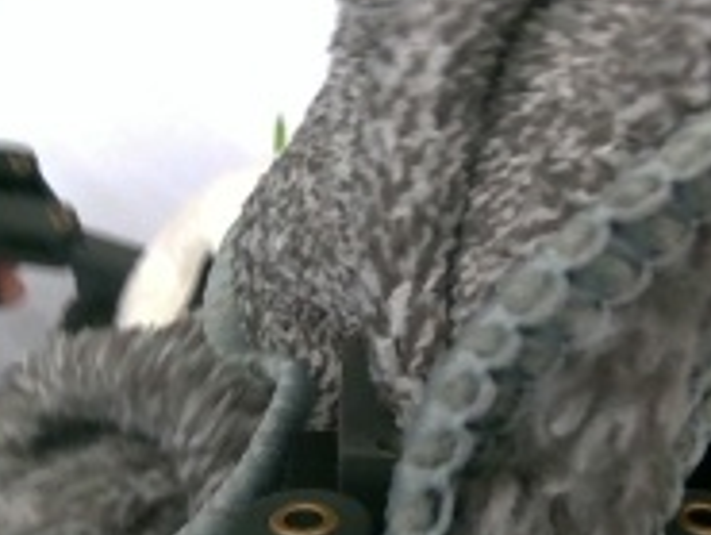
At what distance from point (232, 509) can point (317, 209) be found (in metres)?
0.04

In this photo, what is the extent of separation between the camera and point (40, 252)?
0.25 m

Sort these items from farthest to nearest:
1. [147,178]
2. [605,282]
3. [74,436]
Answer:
[147,178] → [74,436] → [605,282]

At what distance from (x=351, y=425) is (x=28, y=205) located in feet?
0.64

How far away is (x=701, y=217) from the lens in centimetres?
6.4

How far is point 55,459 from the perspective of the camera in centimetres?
13.6

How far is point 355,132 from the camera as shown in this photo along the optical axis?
0.291 ft

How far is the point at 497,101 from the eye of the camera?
0.08 m

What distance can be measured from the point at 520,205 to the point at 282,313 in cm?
4.5

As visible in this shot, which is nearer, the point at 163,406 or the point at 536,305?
the point at 536,305

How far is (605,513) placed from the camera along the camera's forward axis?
0.214 ft

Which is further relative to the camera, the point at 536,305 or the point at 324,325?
the point at 324,325

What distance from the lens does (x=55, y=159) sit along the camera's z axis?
1.227 feet

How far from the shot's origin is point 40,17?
41.8cm

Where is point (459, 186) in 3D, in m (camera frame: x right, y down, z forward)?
(0.010, -0.007, 0.079)

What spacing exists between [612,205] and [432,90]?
23 millimetres

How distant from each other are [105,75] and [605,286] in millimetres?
354

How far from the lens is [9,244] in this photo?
0.821 feet

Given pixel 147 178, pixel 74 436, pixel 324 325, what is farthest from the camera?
pixel 147 178

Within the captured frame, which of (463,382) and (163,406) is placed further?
(163,406)

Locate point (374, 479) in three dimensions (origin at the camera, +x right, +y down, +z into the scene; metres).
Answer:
(0.002, 0.021, 0.082)

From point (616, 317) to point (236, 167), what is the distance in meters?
0.27

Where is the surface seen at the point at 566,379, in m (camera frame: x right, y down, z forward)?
(0.017, 0.009, 0.066)
